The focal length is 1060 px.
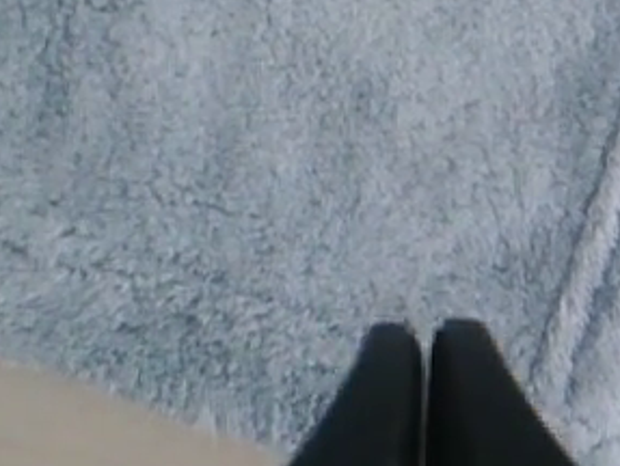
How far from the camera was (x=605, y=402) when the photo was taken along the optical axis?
0.612 ft

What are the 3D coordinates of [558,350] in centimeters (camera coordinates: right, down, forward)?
(4.3, 2.1, 18.6)

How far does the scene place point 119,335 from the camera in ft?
0.626

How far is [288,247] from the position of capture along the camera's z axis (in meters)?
0.186

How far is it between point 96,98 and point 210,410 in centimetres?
5.7

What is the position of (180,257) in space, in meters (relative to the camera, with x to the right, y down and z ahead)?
(-0.022, 0.004, 0.188)

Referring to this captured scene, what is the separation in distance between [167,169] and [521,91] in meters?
0.062

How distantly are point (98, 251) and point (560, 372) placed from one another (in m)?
0.082

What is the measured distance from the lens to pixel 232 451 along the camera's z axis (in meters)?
0.195

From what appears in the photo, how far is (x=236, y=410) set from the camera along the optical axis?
192mm

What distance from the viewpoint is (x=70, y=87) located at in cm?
18.3

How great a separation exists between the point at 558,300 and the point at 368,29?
58 mm

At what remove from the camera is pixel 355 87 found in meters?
0.179

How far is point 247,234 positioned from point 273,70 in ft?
0.094

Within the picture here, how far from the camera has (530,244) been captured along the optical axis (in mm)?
183

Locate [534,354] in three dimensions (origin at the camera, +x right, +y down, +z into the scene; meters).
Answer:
(0.039, 0.021, 0.187)

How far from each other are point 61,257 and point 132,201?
1.5 centimetres

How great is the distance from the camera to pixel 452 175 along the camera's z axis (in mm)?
181
